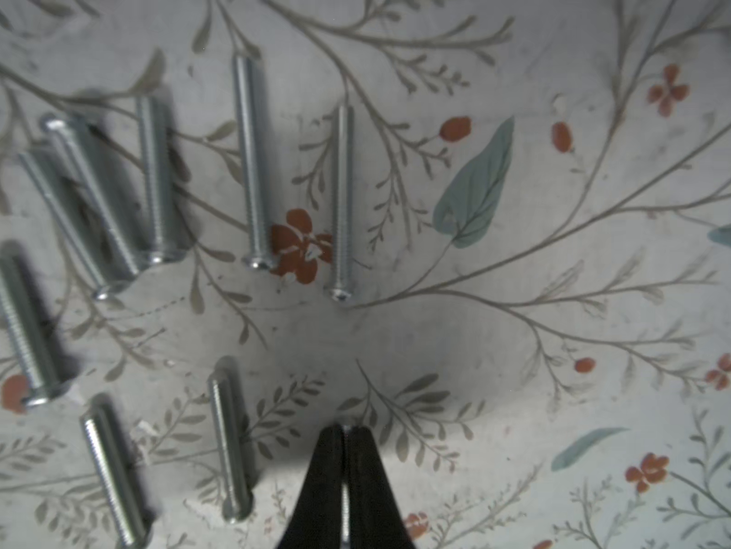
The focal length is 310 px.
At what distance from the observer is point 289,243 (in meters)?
0.080

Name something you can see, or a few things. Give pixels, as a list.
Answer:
- single silvery screw (345,499)

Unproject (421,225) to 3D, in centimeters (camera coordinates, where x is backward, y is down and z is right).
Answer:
(-8.6, -1.3, 1.5)

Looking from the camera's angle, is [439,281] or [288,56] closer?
[288,56]

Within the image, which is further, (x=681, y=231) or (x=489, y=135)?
(x=681, y=231)

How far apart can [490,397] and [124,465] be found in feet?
0.377

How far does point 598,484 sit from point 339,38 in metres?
0.174

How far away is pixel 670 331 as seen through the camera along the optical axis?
11.5 cm

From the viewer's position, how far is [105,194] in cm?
6.5

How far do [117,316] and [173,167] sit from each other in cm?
3.9

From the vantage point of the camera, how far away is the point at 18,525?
3.34 inches

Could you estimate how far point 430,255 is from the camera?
89 mm

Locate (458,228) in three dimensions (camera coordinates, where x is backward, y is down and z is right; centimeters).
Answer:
(-8.9, -1.2, 2.6)

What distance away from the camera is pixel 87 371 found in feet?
0.255

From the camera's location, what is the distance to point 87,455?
84mm

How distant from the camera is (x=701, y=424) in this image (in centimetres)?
13.2

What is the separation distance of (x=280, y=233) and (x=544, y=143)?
76 millimetres

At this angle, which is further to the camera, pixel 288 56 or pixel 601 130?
pixel 601 130
